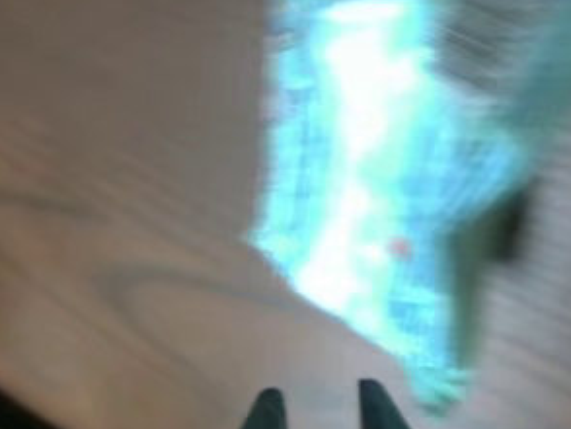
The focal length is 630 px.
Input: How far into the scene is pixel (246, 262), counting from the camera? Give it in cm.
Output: approximately 21.8 centimeters
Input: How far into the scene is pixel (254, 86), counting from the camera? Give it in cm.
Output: approximately 17.5 centimeters
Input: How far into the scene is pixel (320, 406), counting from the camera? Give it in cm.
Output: approximately 24.1 centimeters
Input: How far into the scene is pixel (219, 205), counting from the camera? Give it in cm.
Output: approximately 20.9 centimeters
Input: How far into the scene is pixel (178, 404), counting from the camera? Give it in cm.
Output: approximately 29.6 centimeters
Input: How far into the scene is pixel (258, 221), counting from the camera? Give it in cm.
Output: approximately 20.4 centimeters
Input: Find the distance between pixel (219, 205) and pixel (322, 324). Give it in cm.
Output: approximately 5.3 centimeters
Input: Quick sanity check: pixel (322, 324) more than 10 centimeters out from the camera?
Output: yes
